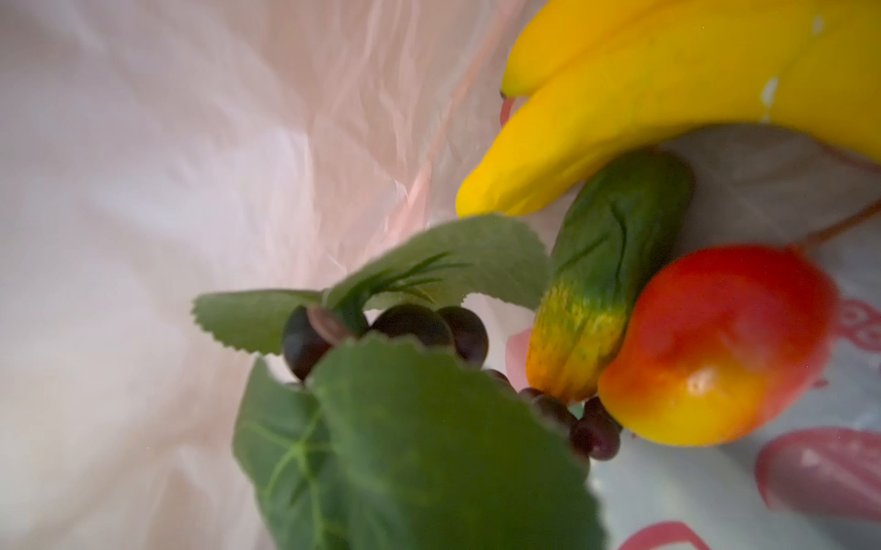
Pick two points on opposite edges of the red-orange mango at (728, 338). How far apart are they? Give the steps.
Physical span: about 7.2 cm
Opposite edges: (676, 445), (773, 248)
Span in pixels = sqrt((773 - 676)^2 + (445 - 248)^2) = 220 px
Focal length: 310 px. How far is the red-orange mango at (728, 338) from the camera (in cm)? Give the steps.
Depth = focal length * physical span / span in pixels = 310 * 7.2 / 220 = 10.1 cm
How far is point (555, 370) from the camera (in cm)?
15.6
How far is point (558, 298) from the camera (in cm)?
15.1
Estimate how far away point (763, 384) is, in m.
0.095
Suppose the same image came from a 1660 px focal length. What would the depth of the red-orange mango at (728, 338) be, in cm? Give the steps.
Depth = focal length * physical span / span in pixels = 1660 * 7.2 / 220 = 54.3 cm
